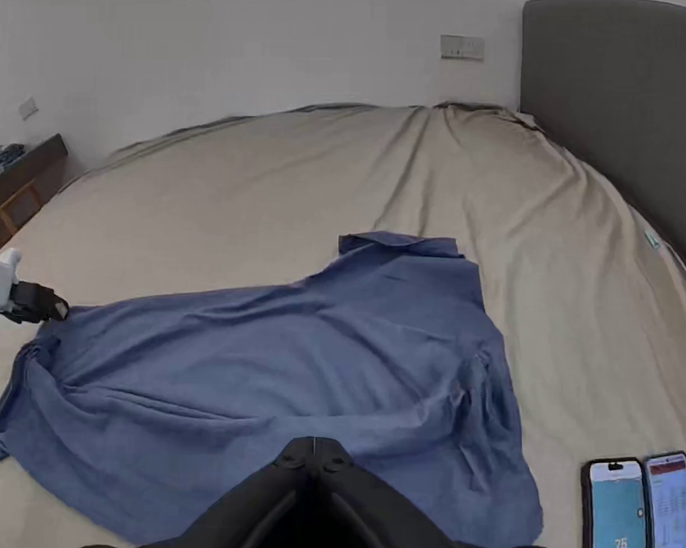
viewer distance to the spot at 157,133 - 1281 millimetres
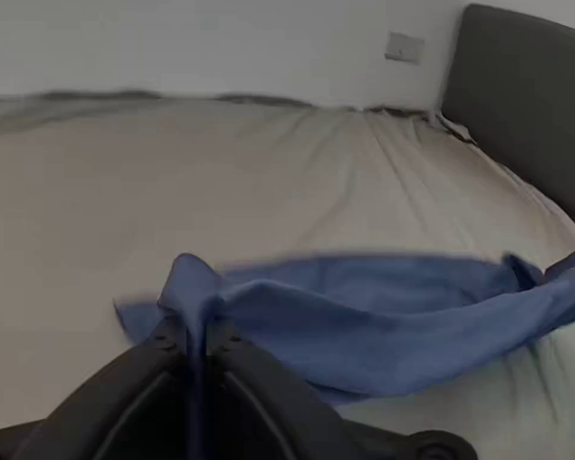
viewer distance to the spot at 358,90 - 1193 millimetres
